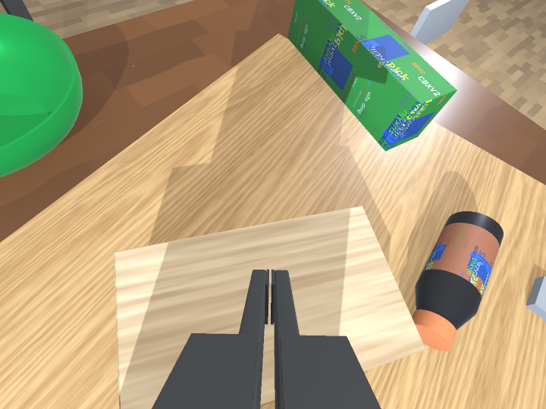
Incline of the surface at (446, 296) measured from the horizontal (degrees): 32
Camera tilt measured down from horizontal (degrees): 60
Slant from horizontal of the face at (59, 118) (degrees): 88
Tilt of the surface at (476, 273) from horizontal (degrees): 10
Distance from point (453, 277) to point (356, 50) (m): 0.238
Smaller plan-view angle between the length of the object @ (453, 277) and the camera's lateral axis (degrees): 53
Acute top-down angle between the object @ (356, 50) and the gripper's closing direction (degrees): 59
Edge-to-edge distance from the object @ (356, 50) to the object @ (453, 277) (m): 0.094
